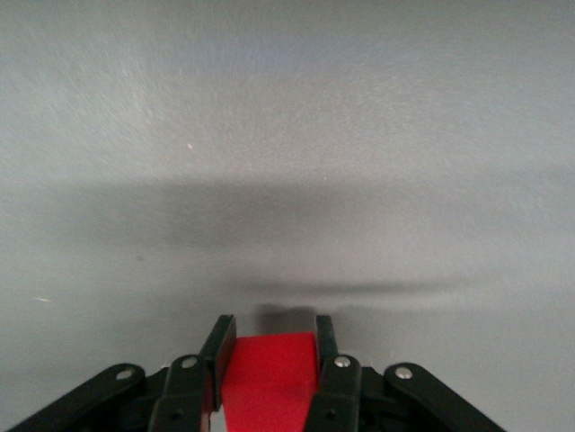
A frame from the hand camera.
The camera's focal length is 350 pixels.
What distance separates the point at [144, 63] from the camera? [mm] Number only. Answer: 153
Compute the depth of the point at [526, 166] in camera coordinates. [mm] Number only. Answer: 154
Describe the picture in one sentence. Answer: A black robotic gripper holds a red block in front of a plain grey surface.
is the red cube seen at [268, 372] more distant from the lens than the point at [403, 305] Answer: No
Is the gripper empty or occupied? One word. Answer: Occupied
